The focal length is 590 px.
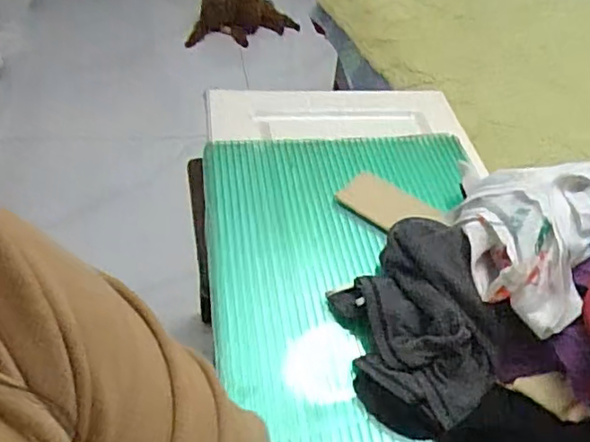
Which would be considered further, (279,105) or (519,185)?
(279,105)

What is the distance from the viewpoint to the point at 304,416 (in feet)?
2.23

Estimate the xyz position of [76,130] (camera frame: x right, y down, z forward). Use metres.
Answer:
(-0.696, -0.288, 1.909)

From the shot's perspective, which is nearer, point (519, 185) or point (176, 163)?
point (519, 185)

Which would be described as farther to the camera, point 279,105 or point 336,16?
point 336,16

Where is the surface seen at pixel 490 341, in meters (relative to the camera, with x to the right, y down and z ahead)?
(0.206, 0.127, 0.617)

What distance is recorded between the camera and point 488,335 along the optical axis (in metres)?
0.62

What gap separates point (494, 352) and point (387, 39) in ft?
2.48

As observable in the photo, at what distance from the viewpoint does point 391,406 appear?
23.60 inches

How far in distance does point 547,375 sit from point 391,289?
0.18 metres

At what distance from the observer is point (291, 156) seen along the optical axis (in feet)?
2.72

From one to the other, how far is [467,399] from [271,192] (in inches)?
14.25

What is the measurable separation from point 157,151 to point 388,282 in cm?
133.4

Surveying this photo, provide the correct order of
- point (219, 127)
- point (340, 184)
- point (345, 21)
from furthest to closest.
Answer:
point (345, 21)
point (219, 127)
point (340, 184)

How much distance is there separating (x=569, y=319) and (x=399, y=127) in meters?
0.45

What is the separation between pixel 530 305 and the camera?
0.60 metres

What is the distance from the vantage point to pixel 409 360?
61.7 centimetres

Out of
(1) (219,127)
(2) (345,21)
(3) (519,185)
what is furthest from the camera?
(2) (345,21)

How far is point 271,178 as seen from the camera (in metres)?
0.81

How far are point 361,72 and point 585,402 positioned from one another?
0.82 m

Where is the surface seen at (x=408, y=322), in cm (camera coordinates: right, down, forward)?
(12.3, 11.0, 64.1)

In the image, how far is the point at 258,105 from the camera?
949mm

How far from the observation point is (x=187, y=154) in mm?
1796
